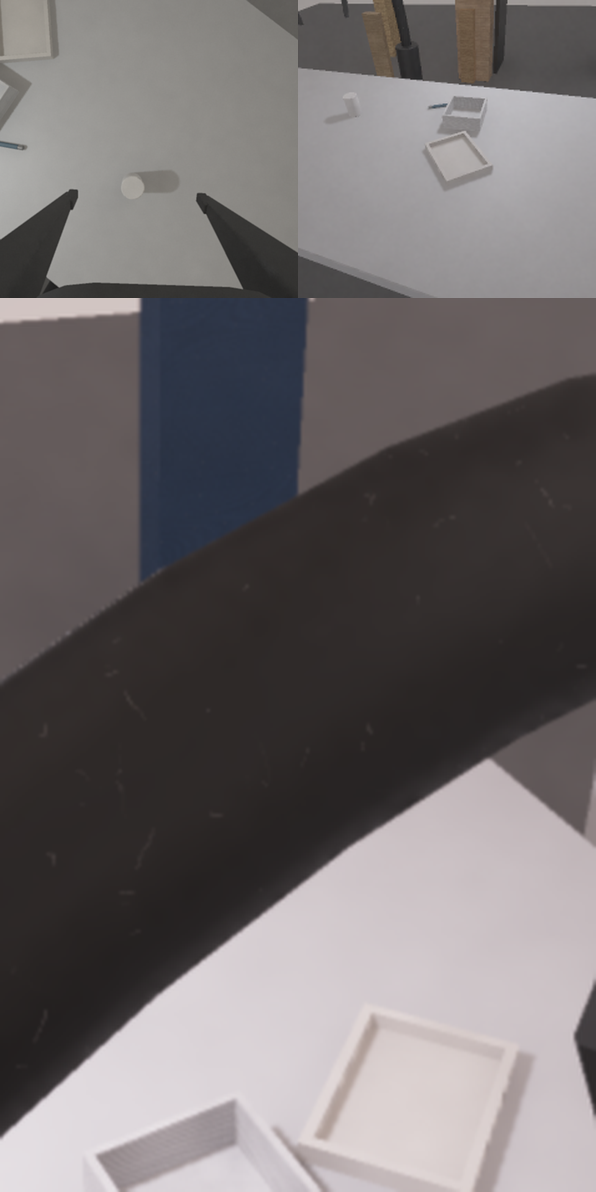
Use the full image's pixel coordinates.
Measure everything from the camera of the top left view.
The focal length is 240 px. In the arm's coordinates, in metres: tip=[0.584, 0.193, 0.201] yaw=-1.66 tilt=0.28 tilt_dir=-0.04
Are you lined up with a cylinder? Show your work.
Cylinder: at (132, 186)
Going straight down, the gripper lands at: (131, 169)
Error right in the image ≈ 0.002 m
Error up in the image ≈ -0.022 m
Image right, in the arm's axes = (cos(yaw), sin(yaw)) = (cos(-1.66), sin(-1.66)) = (-0.089, -0.996)
Image up, in the arm's axes = (-sin(yaw), cos(yaw)) = (0.996, -0.089)
Move = error right * image right + error up * image up = 0.002 * (-0.089, -0.996) + (-0.022) * (0.996, -0.089) = (-0.022, 0.000) m
Goal = tip + move = (0.584, 0.193) + (-0.022, 0.000) = (0.562, 0.193) m
Length of the move = sqrt((-0.022)^2 + 0.000^2) = 0.022 m
Lined up (within 0.02 m)? 0.022 >= 0.02, so no
